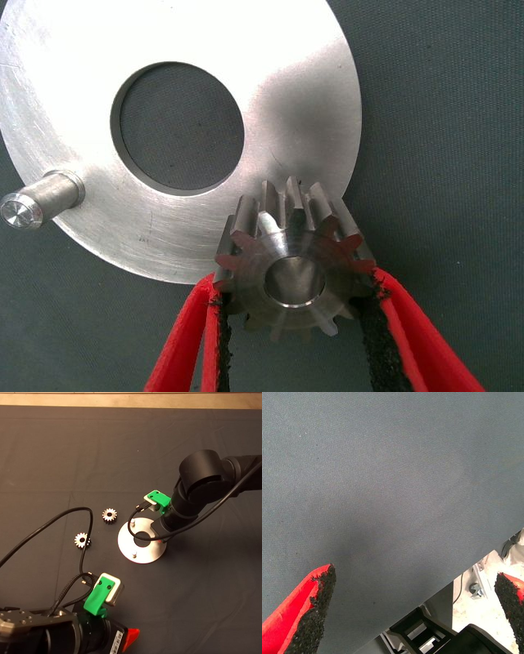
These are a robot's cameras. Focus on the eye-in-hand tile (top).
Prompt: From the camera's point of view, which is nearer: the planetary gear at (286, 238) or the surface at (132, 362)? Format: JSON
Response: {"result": "planetary gear at (286, 238)"}

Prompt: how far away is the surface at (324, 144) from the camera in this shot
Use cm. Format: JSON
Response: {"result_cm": 11.7}

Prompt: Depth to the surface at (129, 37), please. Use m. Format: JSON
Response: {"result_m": 0.105}

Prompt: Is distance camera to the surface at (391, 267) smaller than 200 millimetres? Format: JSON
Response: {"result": true}

